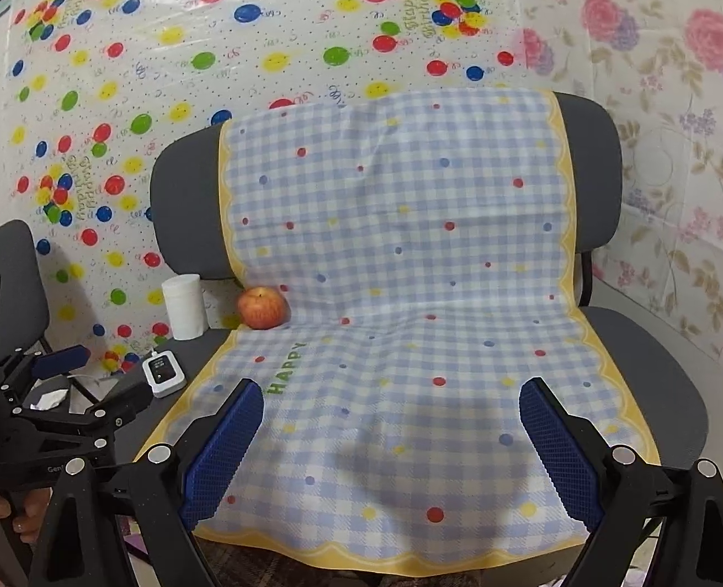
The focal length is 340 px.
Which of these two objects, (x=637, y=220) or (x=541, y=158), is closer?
(x=541, y=158)

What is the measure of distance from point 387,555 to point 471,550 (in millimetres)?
77

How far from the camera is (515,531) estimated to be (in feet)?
0.73

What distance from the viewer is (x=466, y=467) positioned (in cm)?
27.5

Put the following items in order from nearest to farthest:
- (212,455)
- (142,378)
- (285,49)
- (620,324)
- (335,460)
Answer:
1. (212,455)
2. (335,460)
3. (620,324)
4. (142,378)
5. (285,49)

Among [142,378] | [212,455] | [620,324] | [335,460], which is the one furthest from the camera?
[142,378]

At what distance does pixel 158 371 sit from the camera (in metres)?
0.45

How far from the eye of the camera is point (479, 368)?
396 mm

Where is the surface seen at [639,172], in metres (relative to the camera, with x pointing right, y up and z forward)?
(0.505, 0.225, 0.439)

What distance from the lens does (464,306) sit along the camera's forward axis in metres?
0.54

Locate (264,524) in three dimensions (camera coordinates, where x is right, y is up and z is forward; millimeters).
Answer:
(-96, -215, 257)

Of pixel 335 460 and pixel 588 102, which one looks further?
pixel 588 102

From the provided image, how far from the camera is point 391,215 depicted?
0.50 meters

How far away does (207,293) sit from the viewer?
74.1cm

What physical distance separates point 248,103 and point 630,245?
31.89 inches

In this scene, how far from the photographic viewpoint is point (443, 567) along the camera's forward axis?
23.2 cm

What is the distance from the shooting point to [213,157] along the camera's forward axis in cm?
51.8

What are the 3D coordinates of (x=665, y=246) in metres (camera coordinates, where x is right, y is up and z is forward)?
(0.538, 0.084, 0.421)

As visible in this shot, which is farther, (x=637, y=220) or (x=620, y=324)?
(x=637, y=220)

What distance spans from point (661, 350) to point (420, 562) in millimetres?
409

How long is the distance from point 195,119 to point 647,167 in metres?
0.87

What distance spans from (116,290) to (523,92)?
3.116 feet

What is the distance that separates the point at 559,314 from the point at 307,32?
705 mm
